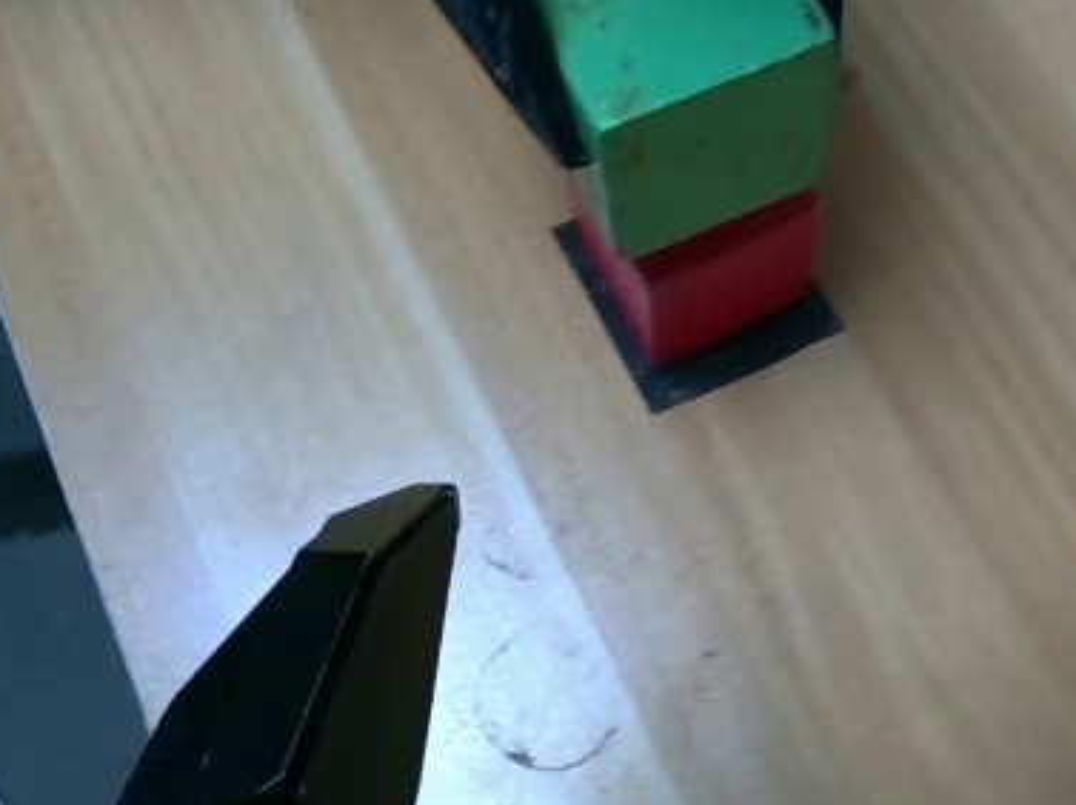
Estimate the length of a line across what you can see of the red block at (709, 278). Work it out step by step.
Actual span ≈ 4.6 cm
Endpoints: (602, 273), (810, 283)
Span in pixels = √((810 − 602)² + (283 − 273)²) = 208 px
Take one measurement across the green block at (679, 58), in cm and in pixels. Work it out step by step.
Actual span ≈ 4.1 cm
Endpoints: (572, 96), (820, 9)
Span in pixels = √((820 − 572)² + (96 − 9)²) = 263 px
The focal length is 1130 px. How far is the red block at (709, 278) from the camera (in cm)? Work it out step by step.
Depth = focal length × actual span ÷ span in pixels = 1130 × 4.6 ÷ 208 = 25.0 cm
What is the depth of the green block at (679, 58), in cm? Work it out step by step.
Depth = focal length × actual span ÷ span in pixels = 1130 × 4.1 ÷ 263 = 17.6 cm
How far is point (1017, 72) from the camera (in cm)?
27.7
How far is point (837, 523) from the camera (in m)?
0.241
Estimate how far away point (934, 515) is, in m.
0.242
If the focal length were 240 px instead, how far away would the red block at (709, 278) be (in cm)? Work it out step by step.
Depth = focal length × actual span ÷ span in pixels = 240 × 4.6 ÷ 208 = 5.3 cm
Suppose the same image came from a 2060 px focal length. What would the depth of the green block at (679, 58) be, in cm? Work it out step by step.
Depth = focal length × actual span ÷ span in pixels = 2060 × 4.1 ÷ 263 = 32.1 cm
